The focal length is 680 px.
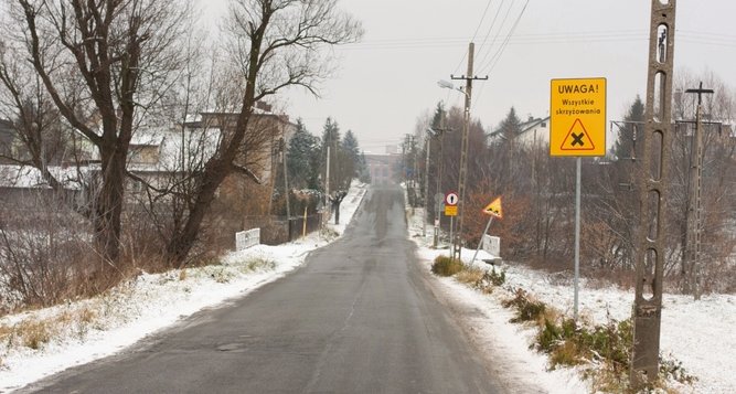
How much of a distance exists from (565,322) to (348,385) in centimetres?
412

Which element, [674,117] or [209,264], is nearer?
[209,264]

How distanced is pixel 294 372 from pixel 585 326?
448 centimetres

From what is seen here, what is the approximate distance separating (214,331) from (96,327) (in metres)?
1.67

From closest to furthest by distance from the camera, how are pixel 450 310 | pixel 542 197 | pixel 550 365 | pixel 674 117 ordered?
1. pixel 550 365
2. pixel 450 310
3. pixel 674 117
4. pixel 542 197

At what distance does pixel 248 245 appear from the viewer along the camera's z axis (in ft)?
107

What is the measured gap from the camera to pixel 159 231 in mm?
23172

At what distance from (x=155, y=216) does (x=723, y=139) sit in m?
32.7

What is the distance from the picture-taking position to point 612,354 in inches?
303

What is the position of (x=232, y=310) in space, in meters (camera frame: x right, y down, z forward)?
(-2.57, 2.15, 12.94)

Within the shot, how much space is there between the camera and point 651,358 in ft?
22.1

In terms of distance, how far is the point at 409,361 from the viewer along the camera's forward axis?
830 cm

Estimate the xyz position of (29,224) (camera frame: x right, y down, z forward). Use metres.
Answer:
(-7.82, 0.64, 15.80)

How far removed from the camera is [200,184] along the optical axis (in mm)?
23781

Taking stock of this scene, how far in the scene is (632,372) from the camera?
6.71m

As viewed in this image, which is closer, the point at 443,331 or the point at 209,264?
the point at 443,331

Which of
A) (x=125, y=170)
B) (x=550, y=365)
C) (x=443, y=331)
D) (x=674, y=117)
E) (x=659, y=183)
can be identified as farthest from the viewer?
(x=674, y=117)

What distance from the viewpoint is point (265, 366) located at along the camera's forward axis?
7.71m

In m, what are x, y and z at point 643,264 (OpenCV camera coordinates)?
(2.69, 0.66, 6.68)

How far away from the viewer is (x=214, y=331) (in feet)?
33.8

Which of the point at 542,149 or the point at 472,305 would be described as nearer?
the point at 472,305

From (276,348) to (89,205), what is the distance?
33.1 feet

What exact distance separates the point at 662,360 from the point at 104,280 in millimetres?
11892
